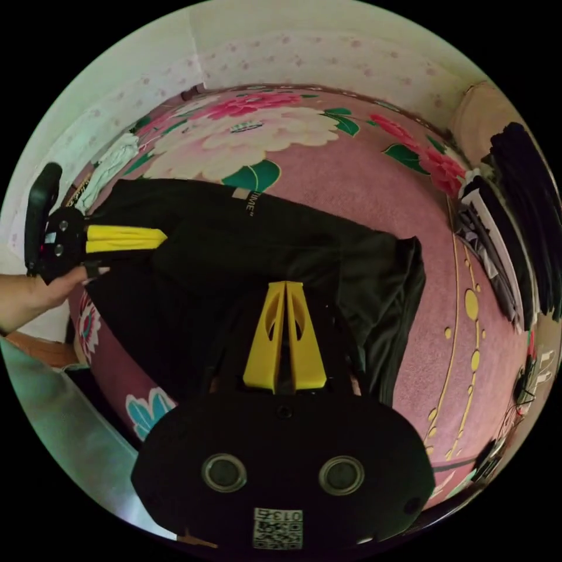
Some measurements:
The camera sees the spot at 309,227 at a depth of 0.23 meters.
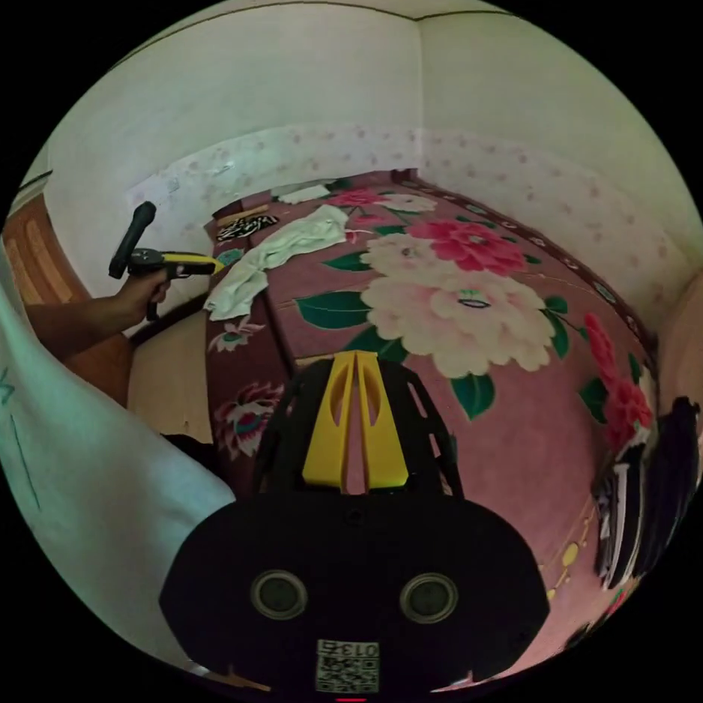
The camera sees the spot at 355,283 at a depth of 0.70 meters.
